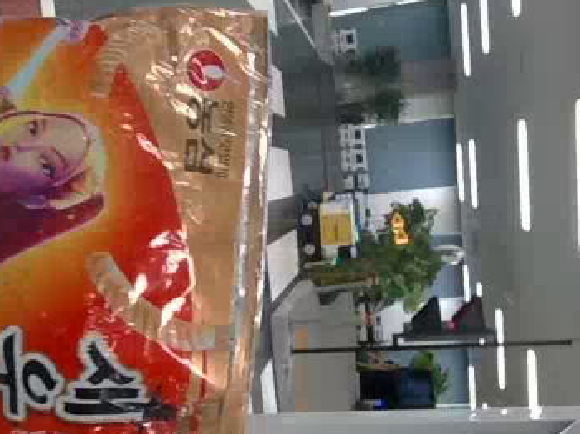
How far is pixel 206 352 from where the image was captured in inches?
8.26

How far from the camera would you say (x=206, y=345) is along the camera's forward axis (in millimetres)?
210

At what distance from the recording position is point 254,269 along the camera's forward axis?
0.736 ft

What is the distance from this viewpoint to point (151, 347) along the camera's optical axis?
0.668 feet

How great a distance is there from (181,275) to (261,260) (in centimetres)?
3.2

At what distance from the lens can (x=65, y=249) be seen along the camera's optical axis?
0.200 m

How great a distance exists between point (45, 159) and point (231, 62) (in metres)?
0.070

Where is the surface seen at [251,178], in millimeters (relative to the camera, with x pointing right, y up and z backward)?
(-14, 13, -224)

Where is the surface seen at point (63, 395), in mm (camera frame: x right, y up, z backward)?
(-73, -57, -200)

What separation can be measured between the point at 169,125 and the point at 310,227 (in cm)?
693.7

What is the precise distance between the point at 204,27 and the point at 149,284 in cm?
9.0

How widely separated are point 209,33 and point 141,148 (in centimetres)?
4.7

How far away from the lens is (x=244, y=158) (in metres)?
0.223

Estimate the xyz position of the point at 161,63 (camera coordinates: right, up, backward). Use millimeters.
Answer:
(-43, 51, -218)

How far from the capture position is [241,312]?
8.56 inches

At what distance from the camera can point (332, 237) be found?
279.74 inches

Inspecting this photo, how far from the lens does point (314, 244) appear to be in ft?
23.438

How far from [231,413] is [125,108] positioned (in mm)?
107
